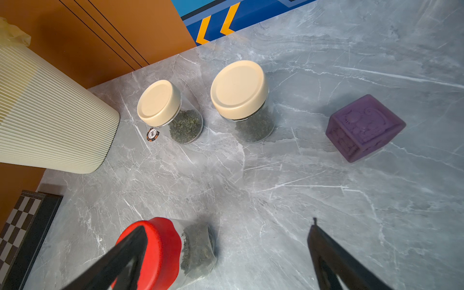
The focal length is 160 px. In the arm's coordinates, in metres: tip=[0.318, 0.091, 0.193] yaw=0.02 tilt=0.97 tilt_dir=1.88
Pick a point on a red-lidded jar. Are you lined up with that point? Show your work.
Red-lidded jar: at (179, 259)
Where the gripper would land if lowered vertically: (273, 229)
Error right in the image ≈ -0.084 m
Error up in the image ≈ -0.026 m
Image right, in the arm's axes = (cos(yaw), sin(yaw)) = (cos(0.02), sin(0.02)) = (1.000, 0.020)
Image up, in the arm's axes = (-sin(yaw), cos(yaw)) = (-0.020, 1.000)
Move = error right × image right + error up × image up = -0.084 × (1.000, 0.020) + (-0.026) × (-0.020, 1.000) = (-0.083, -0.028) m
Goal = tip + move = (0.318, 0.091) + (-0.083, -0.028) = (0.235, 0.063) m
Distance to move = √((-0.083)² + (-0.028)²) = 0.088 m
Lined up (within 0.02 m)? 0.088 ≥ 0.02, so no
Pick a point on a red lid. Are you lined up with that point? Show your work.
Red lid: at (160, 266)
Where the gripper would land if lowered vertically: (273, 229)
Error right in the image ≈ -0.087 m
Error up in the image ≈ -0.028 m
Image right, in the arm's axes = (cos(yaw), sin(yaw)) = (cos(0.02), sin(0.02)) = (1.000, 0.020)
Image up, in the arm's axes = (-sin(yaw), cos(yaw)) = (-0.020, 1.000)
Move = error right × image right + error up × image up = -0.087 × (1.000, 0.020) + (-0.028) × (-0.020, 1.000) = (-0.086, -0.030) m
Goal = tip + move = (0.318, 0.091) + (-0.086, -0.030) = (0.232, 0.061) m
Distance to move = √((-0.086)² + (-0.030)²) = 0.091 m
Lined up (within 0.02 m)? 0.091 ≥ 0.02, so no
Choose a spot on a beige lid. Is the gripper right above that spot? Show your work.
Beige lid: at (239, 88)
Where the gripper would land if lowered vertically: (273, 229)
Error right in the image ≈ -0.011 m
Error up in the image ≈ 0.164 m
Image right, in the arm's axes = (cos(yaw), sin(yaw)) = (cos(0.02), sin(0.02)) = (1.000, 0.020)
Image up, in the arm's axes = (-sin(yaw), cos(yaw)) = (-0.020, 1.000)
Move = error right × image right + error up × image up = -0.011 × (1.000, 0.020) + 0.164 × (-0.020, 1.000) = (-0.014, 0.164) m
Goal = tip + move = (0.318, 0.091) + (-0.014, 0.164) = (0.304, 0.255) m
Distance to move = √((-0.014)² + 0.164²) = 0.165 m
Lined up (within 0.02 m)? 0.165 ≥ 0.02, so no
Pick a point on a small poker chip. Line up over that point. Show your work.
Small poker chip: at (152, 135)
Where the gripper would land if lowered vertically: (273, 229)
Error right in the image ≈ -0.286 m
Error up in the image ≈ 0.202 m
Image right, in the arm's axes = (cos(yaw), sin(yaw)) = (cos(0.02), sin(0.02)) = (1.000, 0.020)
Image up, in the arm's axes = (-sin(yaw), cos(yaw)) = (-0.020, 1.000)
Move = error right × image right + error up × image up = -0.286 × (1.000, 0.020) + 0.202 × (-0.020, 1.000) = (-0.290, 0.196) m
Goal = tip + move = (0.318, 0.091) + (-0.290, 0.196) = (0.028, 0.287) m
Distance to move = √((-0.290)² + 0.196²) = 0.350 m
Lined up to begin with (within 0.02 m)? 0.350 ≥ 0.02, so no
